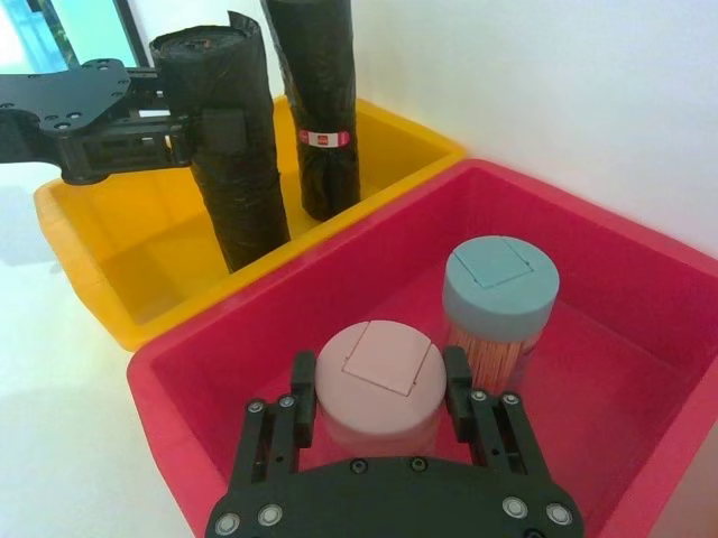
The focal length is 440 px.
Give me the range from the camera to point (595, 52). Use millimeters. Roughly is fine. Format: JSON
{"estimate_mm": 214}
Find the pink-lidded jar. Give the pixel, then the depth in millimeters. Format: JSON
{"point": [375, 376], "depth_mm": 156}
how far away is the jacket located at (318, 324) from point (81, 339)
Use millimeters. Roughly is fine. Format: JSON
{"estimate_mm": null}
